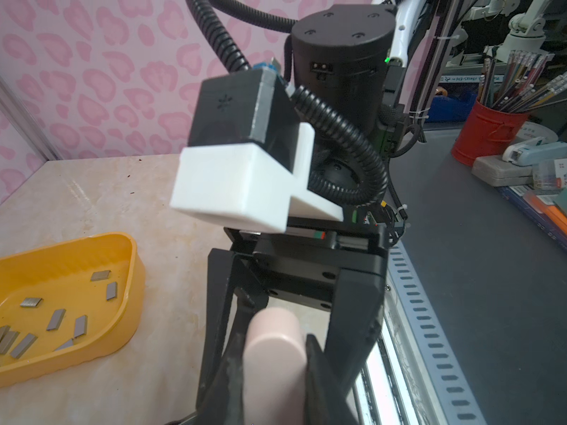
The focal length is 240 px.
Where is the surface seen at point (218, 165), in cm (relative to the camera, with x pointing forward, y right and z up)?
(6.8, -1.9, 1.3)

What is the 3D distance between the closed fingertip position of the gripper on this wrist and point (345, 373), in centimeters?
3.5

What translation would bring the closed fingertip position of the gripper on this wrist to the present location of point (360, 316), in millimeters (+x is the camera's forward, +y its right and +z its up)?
(14, 39, 8)

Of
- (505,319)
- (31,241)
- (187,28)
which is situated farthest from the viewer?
(187,28)

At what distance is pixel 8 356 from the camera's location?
30.3 cm

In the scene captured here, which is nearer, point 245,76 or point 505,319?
point 245,76

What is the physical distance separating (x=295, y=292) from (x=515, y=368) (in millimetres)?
318

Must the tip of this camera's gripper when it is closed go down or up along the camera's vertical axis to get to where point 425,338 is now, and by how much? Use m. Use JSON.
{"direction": "down", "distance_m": 0.102}

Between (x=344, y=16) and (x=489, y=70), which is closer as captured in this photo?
(x=344, y=16)

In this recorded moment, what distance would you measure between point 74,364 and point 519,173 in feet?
2.552

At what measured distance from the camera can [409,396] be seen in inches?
10.92

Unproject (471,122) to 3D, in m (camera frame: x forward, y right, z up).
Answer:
(0.523, 0.398, 0.178)

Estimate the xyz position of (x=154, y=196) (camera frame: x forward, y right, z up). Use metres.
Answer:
(0.515, -0.286, 0.034)

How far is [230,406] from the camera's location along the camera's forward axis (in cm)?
6.2

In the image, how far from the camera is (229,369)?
2.88 inches

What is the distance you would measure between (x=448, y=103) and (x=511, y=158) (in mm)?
254

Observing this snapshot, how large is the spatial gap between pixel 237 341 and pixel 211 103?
0.077 meters

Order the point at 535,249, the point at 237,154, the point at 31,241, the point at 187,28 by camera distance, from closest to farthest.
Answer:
the point at 237,154 → the point at 535,249 → the point at 31,241 → the point at 187,28

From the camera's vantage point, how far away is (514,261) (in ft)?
1.270

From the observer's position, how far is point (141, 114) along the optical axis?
2.021 ft

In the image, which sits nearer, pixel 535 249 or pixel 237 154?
pixel 237 154

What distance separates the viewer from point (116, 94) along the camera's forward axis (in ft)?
1.903

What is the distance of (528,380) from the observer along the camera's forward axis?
285 millimetres

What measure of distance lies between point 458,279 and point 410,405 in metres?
0.190

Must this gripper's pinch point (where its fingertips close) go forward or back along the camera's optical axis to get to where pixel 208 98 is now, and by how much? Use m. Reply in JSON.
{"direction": "back", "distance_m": 0.020}

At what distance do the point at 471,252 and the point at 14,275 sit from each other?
2.377 ft

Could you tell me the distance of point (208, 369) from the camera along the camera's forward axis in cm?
12.2
